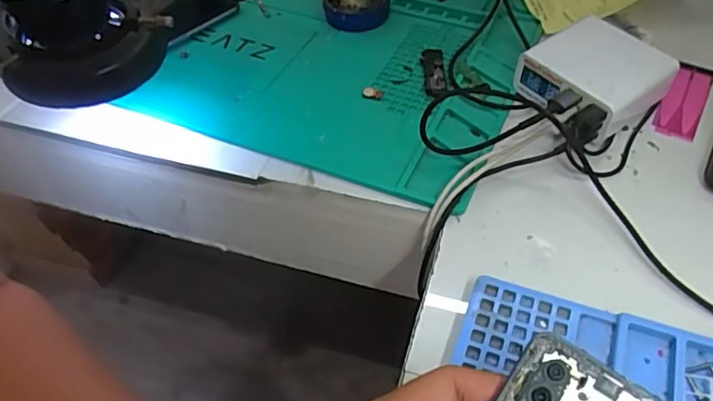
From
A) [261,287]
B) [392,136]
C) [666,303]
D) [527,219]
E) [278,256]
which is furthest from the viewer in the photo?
[261,287]

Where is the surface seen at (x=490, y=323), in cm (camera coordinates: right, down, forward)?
(7.5, 7.0, 32.1)

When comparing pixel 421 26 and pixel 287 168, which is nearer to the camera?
pixel 287 168

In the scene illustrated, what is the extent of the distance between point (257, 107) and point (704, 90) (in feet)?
1.228

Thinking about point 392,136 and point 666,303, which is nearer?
point 666,303

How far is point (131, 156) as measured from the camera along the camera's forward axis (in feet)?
1.485

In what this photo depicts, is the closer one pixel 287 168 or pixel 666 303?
pixel 666 303

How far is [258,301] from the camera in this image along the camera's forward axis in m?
1.197

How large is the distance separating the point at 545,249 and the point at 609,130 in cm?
12.7

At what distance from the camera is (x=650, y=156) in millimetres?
419

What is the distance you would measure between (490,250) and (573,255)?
53 mm

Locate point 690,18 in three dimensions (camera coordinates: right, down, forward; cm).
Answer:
(32.6, -17.8, 53.7)

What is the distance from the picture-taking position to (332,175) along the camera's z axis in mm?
414

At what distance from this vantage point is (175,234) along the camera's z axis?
1.713 ft

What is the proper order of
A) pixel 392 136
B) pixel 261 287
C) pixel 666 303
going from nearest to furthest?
pixel 666 303
pixel 392 136
pixel 261 287

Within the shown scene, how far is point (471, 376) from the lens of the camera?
0.840 feet

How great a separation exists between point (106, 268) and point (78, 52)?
3.454 feet

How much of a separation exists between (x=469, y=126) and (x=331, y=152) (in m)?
0.109

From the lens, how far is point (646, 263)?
353 millimetres

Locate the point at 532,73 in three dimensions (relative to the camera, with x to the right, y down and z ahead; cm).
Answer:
(13.8, -10.0, 43.8)

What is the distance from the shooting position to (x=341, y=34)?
0.531 meters

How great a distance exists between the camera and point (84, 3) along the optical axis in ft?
1.093

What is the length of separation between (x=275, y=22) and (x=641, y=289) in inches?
15.73
